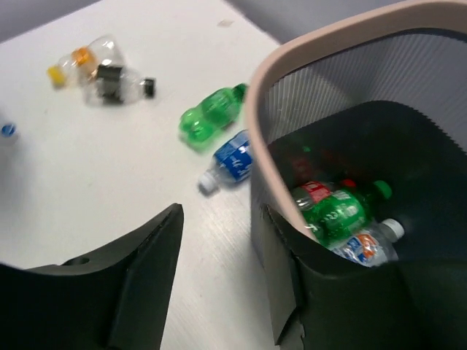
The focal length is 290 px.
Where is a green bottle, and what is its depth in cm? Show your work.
Position in the image: (203, 122)
Edge pixels: (203, 99), (227, 125)
Size in the image = sqrt((227 - 203)^2 + (125 - 99)^2) = 35 px
Physical size: about 6.2 cm
Depth = focal length * physical size / size in the image = 290 * 6.2 / 35 = 51.4 cm
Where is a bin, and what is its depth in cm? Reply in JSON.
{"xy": [360, 100], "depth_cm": 31.1}
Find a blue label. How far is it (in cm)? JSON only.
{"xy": [232, 156], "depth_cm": 45.4}
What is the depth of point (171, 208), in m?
0.140
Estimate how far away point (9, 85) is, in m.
0.585
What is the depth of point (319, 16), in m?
0.555
